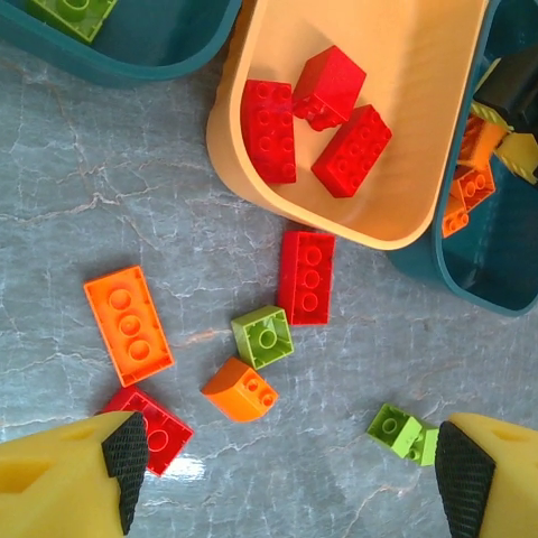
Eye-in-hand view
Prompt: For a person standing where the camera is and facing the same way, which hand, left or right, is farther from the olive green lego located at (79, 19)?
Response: Right

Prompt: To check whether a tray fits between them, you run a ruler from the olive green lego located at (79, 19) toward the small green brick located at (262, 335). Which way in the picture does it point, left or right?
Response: Right

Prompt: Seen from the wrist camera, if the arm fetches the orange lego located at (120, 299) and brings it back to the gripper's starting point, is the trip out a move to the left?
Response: Yes

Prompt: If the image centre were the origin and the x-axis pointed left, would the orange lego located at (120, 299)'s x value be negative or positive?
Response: Positive

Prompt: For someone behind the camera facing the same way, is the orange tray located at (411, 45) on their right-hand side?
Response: Yes

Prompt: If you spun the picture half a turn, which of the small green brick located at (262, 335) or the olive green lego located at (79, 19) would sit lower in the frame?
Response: The olive green lego

